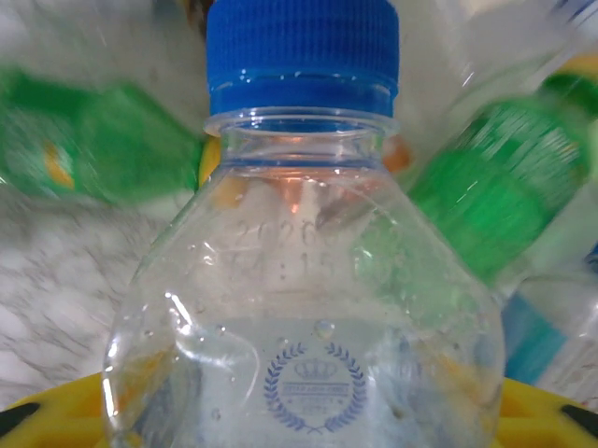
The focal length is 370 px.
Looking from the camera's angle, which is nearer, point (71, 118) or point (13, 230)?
point (71, 118)

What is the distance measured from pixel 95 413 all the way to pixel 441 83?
0.229 m

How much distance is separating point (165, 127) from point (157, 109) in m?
0.010

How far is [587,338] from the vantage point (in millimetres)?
206

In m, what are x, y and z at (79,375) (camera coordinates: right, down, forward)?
(-0.114, 0.077, 0.189)

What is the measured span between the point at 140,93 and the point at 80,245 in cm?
9.0

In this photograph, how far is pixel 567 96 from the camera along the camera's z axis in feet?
0.592

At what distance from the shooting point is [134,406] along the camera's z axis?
6.7 cm

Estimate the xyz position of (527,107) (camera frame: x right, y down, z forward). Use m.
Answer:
(0.103, -0.054, 0.163)

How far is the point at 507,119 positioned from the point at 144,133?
0.159 metres

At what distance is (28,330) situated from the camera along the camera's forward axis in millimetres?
190

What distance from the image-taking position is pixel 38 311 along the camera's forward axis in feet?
0.627

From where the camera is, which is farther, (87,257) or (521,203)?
(87,257)

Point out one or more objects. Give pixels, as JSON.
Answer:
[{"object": "clear bottle", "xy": [304, 309]}]

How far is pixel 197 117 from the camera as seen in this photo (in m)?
0.208

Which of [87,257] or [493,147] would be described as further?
[87,257]

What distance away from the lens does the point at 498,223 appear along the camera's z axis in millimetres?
155

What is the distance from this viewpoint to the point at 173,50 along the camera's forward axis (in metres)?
0.211
